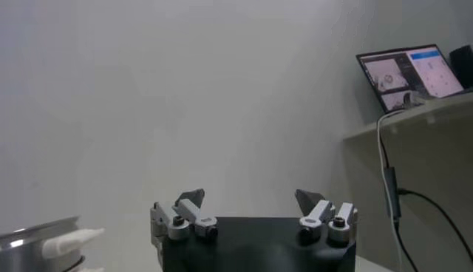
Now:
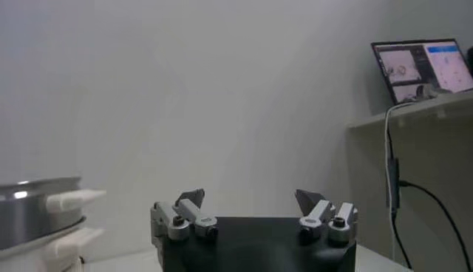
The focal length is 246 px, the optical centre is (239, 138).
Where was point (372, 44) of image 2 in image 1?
[357, 56]
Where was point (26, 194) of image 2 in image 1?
[22, 241]
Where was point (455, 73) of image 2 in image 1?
[441, 77]
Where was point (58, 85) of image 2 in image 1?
[53, 122]
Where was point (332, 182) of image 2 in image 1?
[332, 195]
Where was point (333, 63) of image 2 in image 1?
[322, 78]
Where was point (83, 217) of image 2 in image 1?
[82, 257]
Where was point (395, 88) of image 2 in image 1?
[383, 96]
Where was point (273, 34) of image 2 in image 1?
[261, 54]
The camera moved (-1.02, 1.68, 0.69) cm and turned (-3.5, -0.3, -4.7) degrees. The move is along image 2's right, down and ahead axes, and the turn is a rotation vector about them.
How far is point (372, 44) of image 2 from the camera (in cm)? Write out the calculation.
Same point in image 1: (357, 56)
Lens distortion: small
Without the rotation = (357, 56) rotated by (3.5, 0.3, 4.7) degrees = (368, 49)
Parallax in y = 49 - 44 = 5 px, too small to triangulate
Estimated depth ≈ 85.8 cm
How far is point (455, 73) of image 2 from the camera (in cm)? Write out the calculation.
Same point in image 1: (441, 77)
Lens distortion: small
Without the rotation = (441, 77) rotated by (3.5, 0.3, 4.7) degrees = (451, 78)
Parallax in y = 78 - 73 = 5 px, too small to triangulate
Estimated depth ≈ 91.7 cm
